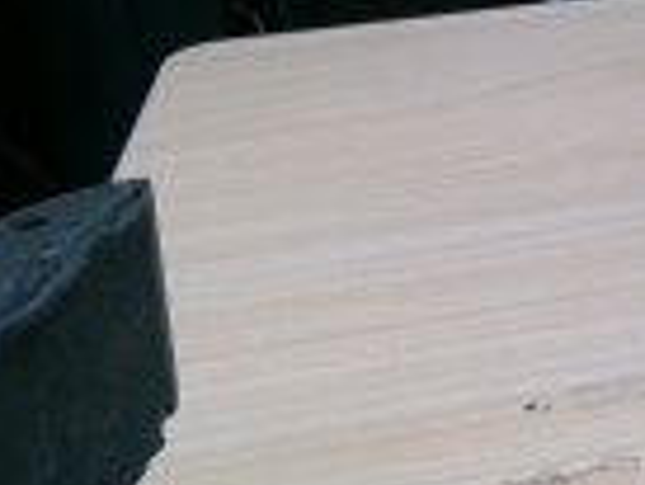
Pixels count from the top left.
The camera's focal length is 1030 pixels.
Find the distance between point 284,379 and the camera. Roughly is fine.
The camera is 28 centimeters from point 284,379.
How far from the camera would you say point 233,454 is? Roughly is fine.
Around 25 centimeters.
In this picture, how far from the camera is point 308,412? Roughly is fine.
The camera is 26 centimeters from point 308,412.
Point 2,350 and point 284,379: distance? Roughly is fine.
Roughly 21 centimeters in a straight line.
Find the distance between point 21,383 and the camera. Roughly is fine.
Roughly 7 centimeters.
